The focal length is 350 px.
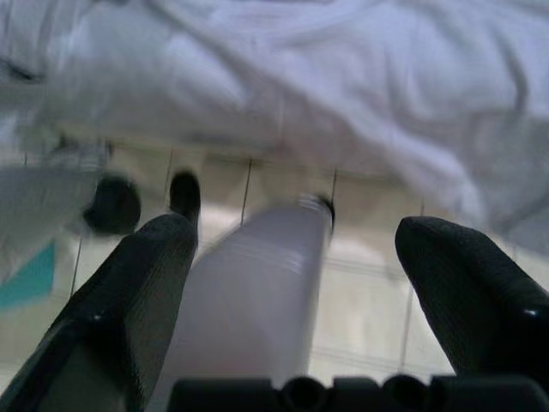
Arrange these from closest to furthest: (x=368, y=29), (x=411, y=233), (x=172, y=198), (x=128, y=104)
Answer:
(x=411, y=233) → (x=368, y=29) → (x=128, y=104) → (x=172, y=198)

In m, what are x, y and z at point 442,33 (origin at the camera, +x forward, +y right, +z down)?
(0.274, 0.135, -0.138)

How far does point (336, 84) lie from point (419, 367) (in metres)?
0.59

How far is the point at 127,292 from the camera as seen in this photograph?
6.2 cm

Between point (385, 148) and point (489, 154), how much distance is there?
10.3 centimetres

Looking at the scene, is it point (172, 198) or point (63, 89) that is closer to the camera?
point (63, 89)

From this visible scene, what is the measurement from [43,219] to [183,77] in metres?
0.19

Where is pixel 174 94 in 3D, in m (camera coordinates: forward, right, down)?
(0.329, -0.096, -0.106)

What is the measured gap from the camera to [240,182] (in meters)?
0.71

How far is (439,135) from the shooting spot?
33.4 cm

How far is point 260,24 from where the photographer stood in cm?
29.2

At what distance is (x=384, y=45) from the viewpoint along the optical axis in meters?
0.28

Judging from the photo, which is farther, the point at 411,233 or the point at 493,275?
the point at 411,233

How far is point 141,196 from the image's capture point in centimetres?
49.1

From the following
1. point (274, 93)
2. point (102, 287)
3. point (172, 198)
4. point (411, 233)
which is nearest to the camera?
point (102, 287)

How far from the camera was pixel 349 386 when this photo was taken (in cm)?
5.6

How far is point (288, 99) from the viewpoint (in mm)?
315

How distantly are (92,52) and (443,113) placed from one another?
1.071 ft

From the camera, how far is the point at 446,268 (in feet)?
0.25

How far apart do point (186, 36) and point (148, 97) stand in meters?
0.07

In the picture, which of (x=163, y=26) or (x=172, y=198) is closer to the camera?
(x=163, y=26)

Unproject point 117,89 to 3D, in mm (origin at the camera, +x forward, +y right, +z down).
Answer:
(336, -155, -114)

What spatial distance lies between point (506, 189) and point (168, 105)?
14.49 inches
